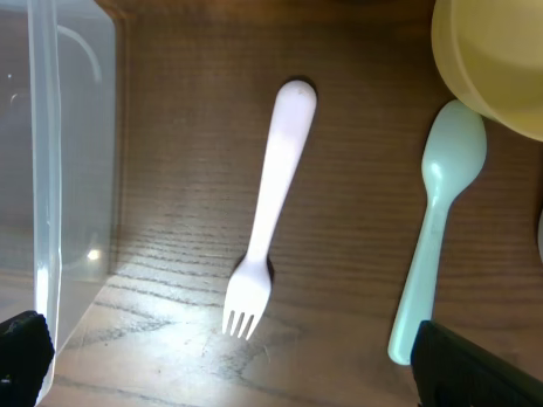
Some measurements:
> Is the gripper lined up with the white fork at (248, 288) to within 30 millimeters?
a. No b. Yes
a.
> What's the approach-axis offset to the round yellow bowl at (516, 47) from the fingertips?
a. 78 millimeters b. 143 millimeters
b.
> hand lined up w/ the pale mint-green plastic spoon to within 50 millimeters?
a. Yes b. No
b.
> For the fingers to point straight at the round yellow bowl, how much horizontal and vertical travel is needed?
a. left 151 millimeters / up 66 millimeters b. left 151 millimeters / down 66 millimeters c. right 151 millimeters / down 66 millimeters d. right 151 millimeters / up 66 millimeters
d.
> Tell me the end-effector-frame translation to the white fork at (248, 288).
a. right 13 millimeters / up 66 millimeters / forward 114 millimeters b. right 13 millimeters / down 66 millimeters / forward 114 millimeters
b.
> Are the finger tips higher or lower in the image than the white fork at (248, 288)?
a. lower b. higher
a.
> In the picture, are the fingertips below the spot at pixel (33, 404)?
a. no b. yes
a.
